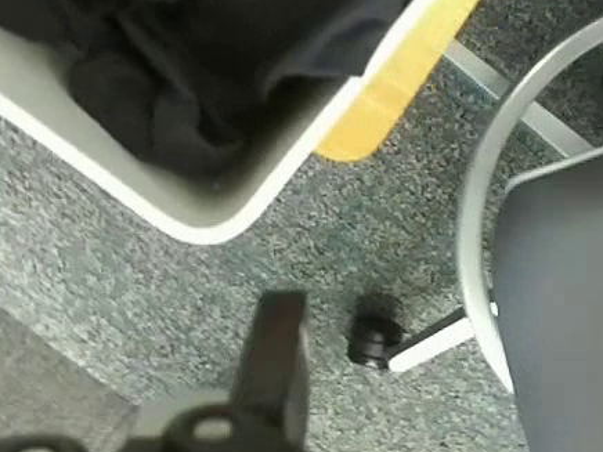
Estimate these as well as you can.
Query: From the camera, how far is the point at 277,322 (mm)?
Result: Approx. 145 mm
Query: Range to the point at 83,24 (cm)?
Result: Approx. 49.3 cm
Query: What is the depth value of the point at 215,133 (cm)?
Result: Approx. 46.4 cm
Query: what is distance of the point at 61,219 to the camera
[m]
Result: Approx. 1.262 m
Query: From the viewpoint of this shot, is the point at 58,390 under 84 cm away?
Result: No
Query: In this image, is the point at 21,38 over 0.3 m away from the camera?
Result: Yes
